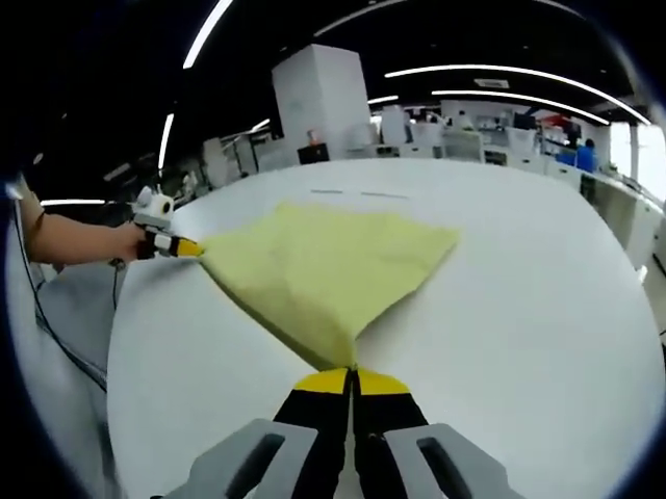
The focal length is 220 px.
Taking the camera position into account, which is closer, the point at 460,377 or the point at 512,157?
the point at 460,377

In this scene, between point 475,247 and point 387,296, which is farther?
point 475,247

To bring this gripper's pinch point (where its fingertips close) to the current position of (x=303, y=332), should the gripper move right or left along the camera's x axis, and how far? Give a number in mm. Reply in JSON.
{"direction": "left", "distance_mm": 39}

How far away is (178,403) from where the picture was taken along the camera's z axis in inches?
3.98

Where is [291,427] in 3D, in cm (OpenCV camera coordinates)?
(-1.7, 5.2, 5.6)

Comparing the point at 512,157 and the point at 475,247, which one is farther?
the point at 512,157

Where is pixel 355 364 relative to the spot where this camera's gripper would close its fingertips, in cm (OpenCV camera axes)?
(-0.5, 0.1, -0.9)

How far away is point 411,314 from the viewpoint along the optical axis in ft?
0.496

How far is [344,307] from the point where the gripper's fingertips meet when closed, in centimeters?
3.8

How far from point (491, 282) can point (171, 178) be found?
5.750 meters

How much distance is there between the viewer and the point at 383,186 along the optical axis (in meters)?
0.478

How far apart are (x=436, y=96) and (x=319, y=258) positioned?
268.48 inches

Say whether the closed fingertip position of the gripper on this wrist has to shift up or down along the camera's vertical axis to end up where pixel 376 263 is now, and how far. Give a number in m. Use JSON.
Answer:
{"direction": "up", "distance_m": 0.058}

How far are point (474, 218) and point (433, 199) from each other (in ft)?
0.344

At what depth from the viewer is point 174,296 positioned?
22.7 centimetres

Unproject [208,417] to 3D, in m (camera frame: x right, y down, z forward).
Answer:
(-0.086, 0.096, 0.096)

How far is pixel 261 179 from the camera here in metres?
1.167

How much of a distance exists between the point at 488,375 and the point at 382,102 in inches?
242.02

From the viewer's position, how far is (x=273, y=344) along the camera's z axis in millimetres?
147

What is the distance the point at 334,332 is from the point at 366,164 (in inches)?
33.68

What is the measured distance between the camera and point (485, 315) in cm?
13.3

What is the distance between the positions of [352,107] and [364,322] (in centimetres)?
338.4

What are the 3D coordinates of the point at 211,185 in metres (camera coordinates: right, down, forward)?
(-3.187, -1.952, 4.360)

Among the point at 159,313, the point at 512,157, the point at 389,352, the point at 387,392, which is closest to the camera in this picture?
the point at 387,392

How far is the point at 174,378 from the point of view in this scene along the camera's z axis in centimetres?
12.0

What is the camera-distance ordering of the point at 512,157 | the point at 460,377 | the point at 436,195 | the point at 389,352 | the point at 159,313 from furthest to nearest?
the point at 512,157, the point at 436,195, the point at 159,313, the point at 389,352, the point at 460,377

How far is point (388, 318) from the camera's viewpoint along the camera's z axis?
0.500 ft
